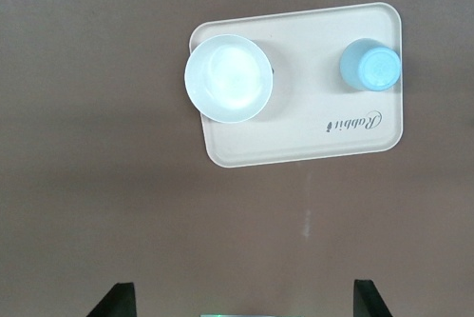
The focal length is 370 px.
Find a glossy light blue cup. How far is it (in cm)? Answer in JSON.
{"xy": [371, 68], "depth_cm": 46.6}
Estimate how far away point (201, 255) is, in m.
0.64
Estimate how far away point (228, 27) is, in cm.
53.3
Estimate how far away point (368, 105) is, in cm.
56.6
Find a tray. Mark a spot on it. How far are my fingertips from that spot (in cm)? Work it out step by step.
Where the fingertips would meet: pixel (246, 288), depth ~ 16.4 cm
Tray: pixel (314, 116), depth ~ 57.1 cm
Forward = object depth - fingertip depth = 57.1 - 16.4 = 40.7 cm
Right of the fingertips ~ 8.0 cm
Down from the fingertips ~ -11.2 cm
Distance = sqrt(forward**2 + right**2 + down**2) = sqrt(40.7**2 + 8.0**2 + (-11.2)**2) = 43.0 cm
